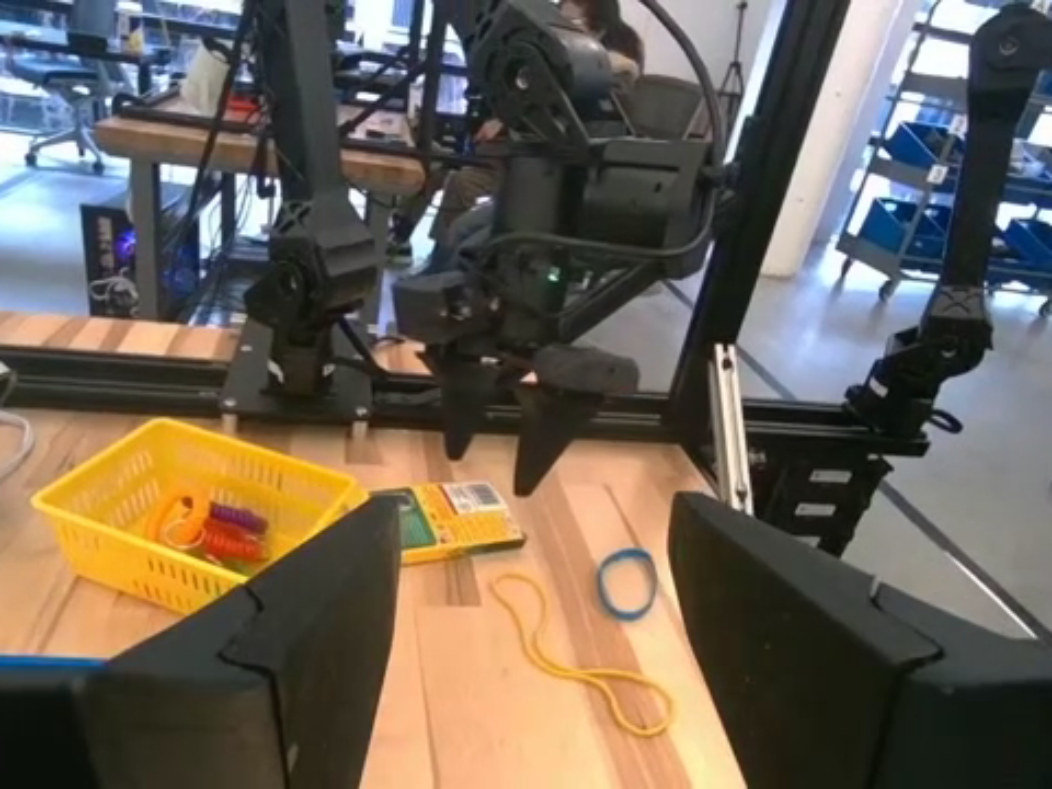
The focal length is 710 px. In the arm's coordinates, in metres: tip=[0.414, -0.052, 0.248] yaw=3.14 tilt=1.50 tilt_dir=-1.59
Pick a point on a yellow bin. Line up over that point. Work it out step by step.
Yellow bin: at (176, 446)
Going straight down, the gripper lands: below the picture
Gap right in the picture ≈ -0.192 m
Gap up in the picture ≈ 0.336 m
Picture right, in the arm's axes = (cos(yaw), sin(yaw)) = (cos(3.14), sin(3.14)) = (-1.000, 0.002)
Picture up, in the arm's axes = (-sin(yaw), cos(yaw)) = (-0.002, -1.000)
Move = gap right × picture right + gap up × picture up = -0.192 × (-1.000, 0.002) + 0.336 × (-0.002, -1.000) = (0.191, -0.336) m
New position = tip + move = (0.414, -0.052) + (0.191, -0.336) = (0.605, -0.388) m
Distance to move = √(0.191² + (-0.336)²) = 0.386 m
Lined up already (within 0.02 m)? 0.386 ≥ 0.02, so no
